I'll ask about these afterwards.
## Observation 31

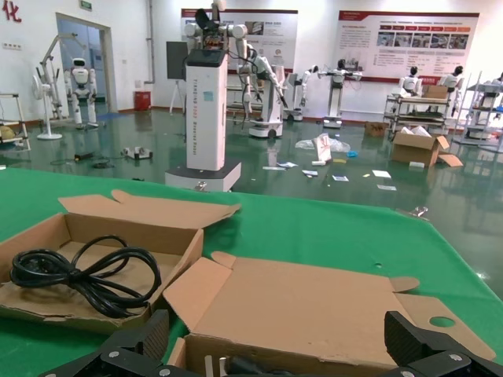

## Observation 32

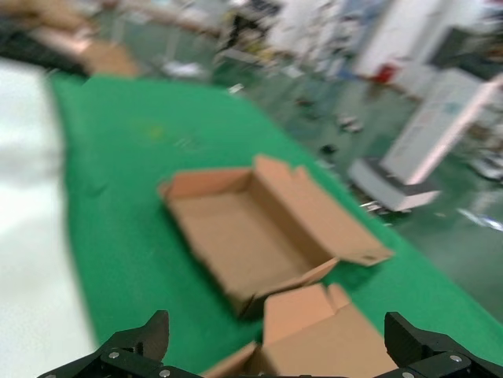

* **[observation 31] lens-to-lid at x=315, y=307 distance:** 0.38 metres.
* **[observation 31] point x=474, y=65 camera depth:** 5.99 metres.
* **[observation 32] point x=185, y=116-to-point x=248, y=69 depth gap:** 3.88 metres.
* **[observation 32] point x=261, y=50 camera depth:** 4.66 metres.
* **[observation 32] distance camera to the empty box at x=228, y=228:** 0.54 metres.
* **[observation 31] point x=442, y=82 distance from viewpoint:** 5.73 metres.
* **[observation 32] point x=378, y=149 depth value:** 3.83 metres.
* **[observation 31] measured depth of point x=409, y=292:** 0.45 metres.
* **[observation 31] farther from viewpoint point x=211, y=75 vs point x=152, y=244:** Point x=211, y=75.
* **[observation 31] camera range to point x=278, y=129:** 5.60 metres.
